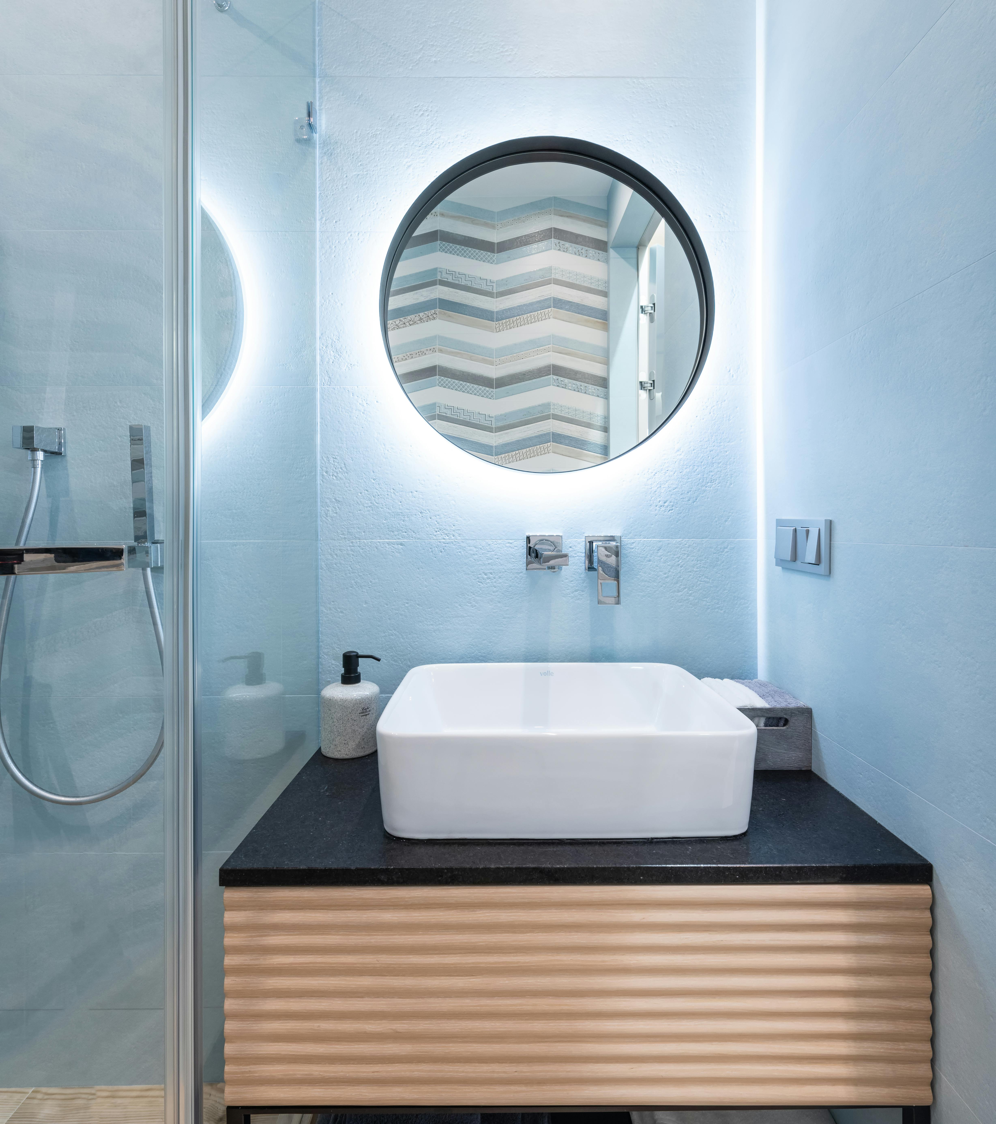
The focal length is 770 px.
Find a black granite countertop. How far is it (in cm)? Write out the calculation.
Pixel: (763, 853)
Endpoints: (246, 836), (926, 864)
Size in the image = √((926 - 246)² + (864 - 836)²) = 681 px
True size ≈ 79.1 cm
Distance from the camera = focal length × true size / size in the image = 770 × 79.1 / 681 = 89.4 cm
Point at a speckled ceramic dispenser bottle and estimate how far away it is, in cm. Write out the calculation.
Pixel: (350, 712)
Endpoints: (345, 757), (356, 652)
Size in the image = √((356 - 345)² + (757 - 652)²) = 106 px
True size ≈ 16.3 cm
Distance from the camera = focal length × true size / size in the image = 770 × 16.3 / 106 = 118.4 cm
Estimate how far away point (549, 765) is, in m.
0.885
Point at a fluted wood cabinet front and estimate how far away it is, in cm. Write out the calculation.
Pixel: (579, 997)
Endpoints: (225, 997), (927, 997)
Size in the image = 927 - 225 = 702 px
True size ≈ 78.6 cm
Distance from the camera = focal length × true size / size in the image = 770 × 78.6 / 702 = 86.2 cm
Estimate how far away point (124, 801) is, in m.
0.870
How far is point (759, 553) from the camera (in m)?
1.314
